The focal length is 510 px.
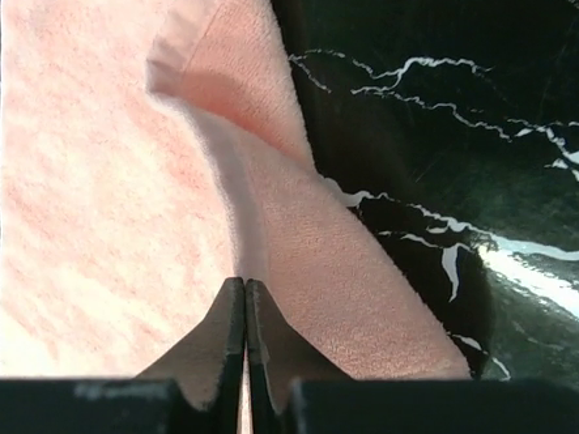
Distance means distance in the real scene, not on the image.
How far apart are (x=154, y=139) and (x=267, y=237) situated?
0.087 m

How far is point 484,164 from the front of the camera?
6.71 inches

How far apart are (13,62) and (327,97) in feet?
0.634

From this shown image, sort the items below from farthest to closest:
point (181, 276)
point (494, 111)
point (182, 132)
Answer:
point (181, 276), point (182, 132), point (494, 111)

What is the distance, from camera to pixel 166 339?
0.295 metres

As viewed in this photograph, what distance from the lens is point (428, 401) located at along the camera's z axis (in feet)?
0.109

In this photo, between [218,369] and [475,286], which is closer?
[218,369]

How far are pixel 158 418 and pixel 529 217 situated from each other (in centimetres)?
16.1

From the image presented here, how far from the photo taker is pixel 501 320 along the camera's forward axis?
0.615 ft

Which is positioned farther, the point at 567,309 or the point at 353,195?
the point at 353,195

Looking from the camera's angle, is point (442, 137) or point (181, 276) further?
point (181, 276)

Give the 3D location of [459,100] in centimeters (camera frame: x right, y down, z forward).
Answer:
(5.4, -3.7, 16.7)

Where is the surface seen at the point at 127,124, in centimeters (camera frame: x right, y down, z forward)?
(-7.9, -4.5, 24.4)

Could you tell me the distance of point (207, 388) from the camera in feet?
0.231

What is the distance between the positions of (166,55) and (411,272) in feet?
0.436

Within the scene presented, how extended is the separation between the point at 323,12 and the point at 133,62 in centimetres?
9.4

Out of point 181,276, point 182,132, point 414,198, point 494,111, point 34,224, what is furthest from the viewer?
point 34,224

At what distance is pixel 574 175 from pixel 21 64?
26.9 cm

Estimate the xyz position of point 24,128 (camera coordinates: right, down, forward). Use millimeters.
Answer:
(-159, -53, 294)

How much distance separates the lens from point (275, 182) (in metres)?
0.192

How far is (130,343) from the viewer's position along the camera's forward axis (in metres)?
0.318

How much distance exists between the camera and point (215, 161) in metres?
0.200

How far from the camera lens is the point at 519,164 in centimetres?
16.5
